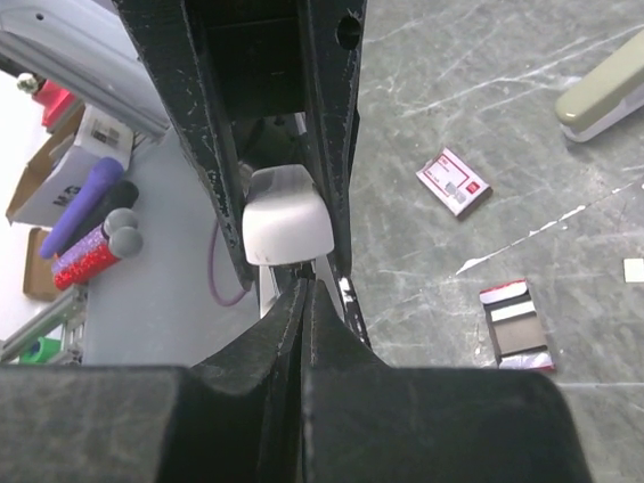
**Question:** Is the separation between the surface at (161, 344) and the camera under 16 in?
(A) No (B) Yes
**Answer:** (A)

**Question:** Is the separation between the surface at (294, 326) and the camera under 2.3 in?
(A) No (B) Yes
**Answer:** (A)

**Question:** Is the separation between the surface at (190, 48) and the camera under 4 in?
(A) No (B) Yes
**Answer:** (A)

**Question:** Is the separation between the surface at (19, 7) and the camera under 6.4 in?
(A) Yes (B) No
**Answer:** (B)

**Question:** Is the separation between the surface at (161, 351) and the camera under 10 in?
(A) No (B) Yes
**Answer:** (A)

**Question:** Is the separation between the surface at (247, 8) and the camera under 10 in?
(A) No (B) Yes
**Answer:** (B)

